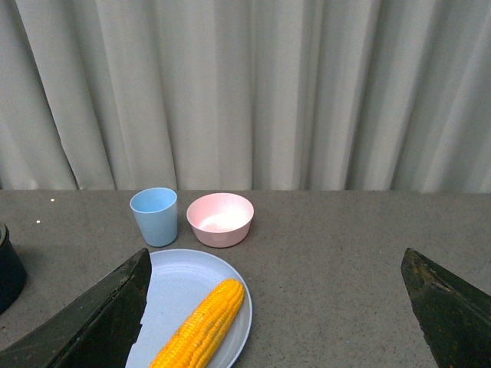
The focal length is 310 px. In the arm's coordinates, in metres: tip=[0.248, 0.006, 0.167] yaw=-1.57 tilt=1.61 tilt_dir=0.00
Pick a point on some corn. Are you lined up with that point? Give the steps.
Corn: pixel (196, 340)
Spot straight below the gripper: below the image
Error right in the image: about -0.069 m
Error up in the image: about 0.138 m
Image right, in the arm's axes = (cos(yaw), sin(yaw)) = (cos(-1.57), sin(-1.57)) = (0.001, -1.000)
Image up, in the arm's axes = (-sin(yaw), cos(yaw)) = (1.000, 0.001)
Move = error right * image right + error up * image up = -0.069 * (0.001, -1.000) + 0.138 * (1.000, 0.001) = (0.138, 0.069) m
New position = tip + move = (0.248, 0.006) + (0.138, 0.069) = (0.386, 0.075) m
Distance to move = sqrt(0.138^2 + 0.069^2) = 0.154 m
Lined up (within 0.02 m)? 0.154 >= 0.02, so no
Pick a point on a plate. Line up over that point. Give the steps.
Plate: pixel (185, 274)
Spot straight below the gripper: below the image
Error right in the image: about -0.110 m
Error up in the image: about 0.279 m
Image right, in the arm's axes = (cos(yaw), sin(yaw)) = (cos(-1.57), sin(-1.57)) = (0.001, -1.000)
Image up, in the arm's axes = (-sin(yaw), cos(yaw)) = (1.000, 0.001)
Move = error right * image right + error up * image up = -0.110 * (0.001, -1.000) + 0.279 * (1.000, 0.001) = (0.279, 0.110) m
New position = tip + move = (0.248, 0.006) + (0.279, 0.110) = (0.527, 0.116) m
Distance to move = sqrt(0.279^2 + 0.110^2) = 0.300 m
Lined up before moving (within 0.02 m)? 0.300 >= 0.02, so no
